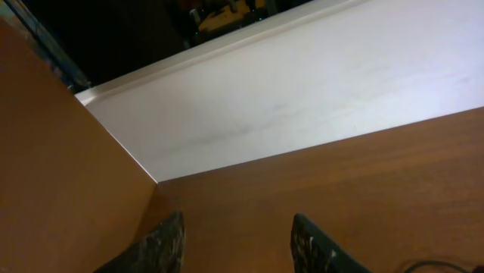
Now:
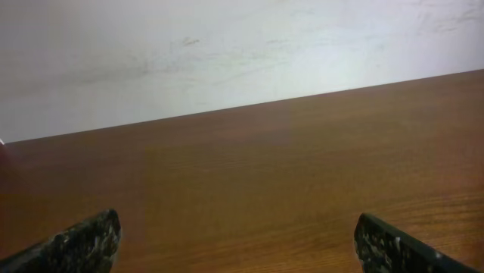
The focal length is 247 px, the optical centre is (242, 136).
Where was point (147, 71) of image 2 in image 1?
[247, 130]
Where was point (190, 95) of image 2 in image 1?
[281, 141]
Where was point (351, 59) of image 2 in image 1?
[431, 94]
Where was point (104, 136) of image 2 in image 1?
[222, 179]
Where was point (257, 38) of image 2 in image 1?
[336, 94]
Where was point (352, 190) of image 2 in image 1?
[430, 251]
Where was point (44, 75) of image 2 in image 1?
[177, 142]
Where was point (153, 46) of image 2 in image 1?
[251, 114]
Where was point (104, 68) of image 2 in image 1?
[216, 133]
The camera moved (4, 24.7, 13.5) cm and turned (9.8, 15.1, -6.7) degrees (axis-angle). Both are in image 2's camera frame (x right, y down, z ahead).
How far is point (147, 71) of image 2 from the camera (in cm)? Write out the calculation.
In image 1: (247, 130)
Lens distortion: small
With the camera's turn undone = (247, 130) rotated by (-9.8, -15.1, 6.7) degrees = (179, 170)
Parallax in y = 170 - 71 = 99 px
Pixels from centre = 170 - 136 = 34 px
Depth = (focal length * move down - pixels from centre * move ahead) / parallax = (247 * 24.7 - 34 * 13.5) / 99 = (6100.9 - 459) / 99 = 5641.9 / 99 = 57.0 cm
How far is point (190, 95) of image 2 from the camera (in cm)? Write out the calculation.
In image 1: (281, 141)
Lens distortion: small
With the camera's turn undone = (281, 141) rotated by (-9.8, -15.1, 6.7) degrees = (212, 185)
Parallax in y = 185 - 95 = 90 px
Pixels from centre = 185 - 136 = 49 px
Depth = (focal length * move down - pixels from centre * move ahead) / parallax = (247 * 24.7 - 49 * 13.5) / 90 = (6100.9 - 661.5) / 90 = 5439.4 / 90 = 60.4 cm
